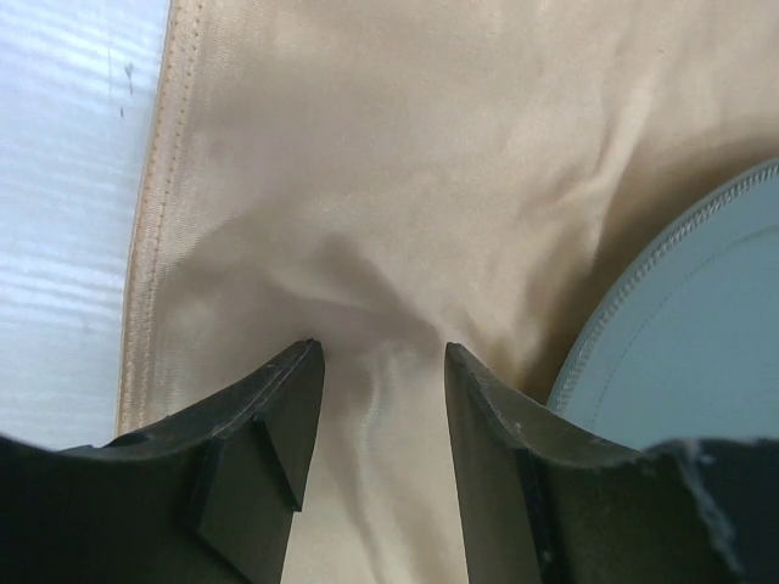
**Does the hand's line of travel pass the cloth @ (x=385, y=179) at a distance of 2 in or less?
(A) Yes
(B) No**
A

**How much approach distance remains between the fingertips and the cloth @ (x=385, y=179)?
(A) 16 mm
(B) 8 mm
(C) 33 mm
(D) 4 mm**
C

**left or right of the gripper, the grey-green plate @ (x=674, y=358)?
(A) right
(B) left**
A

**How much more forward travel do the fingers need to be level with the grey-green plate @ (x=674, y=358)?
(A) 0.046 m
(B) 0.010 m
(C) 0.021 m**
C

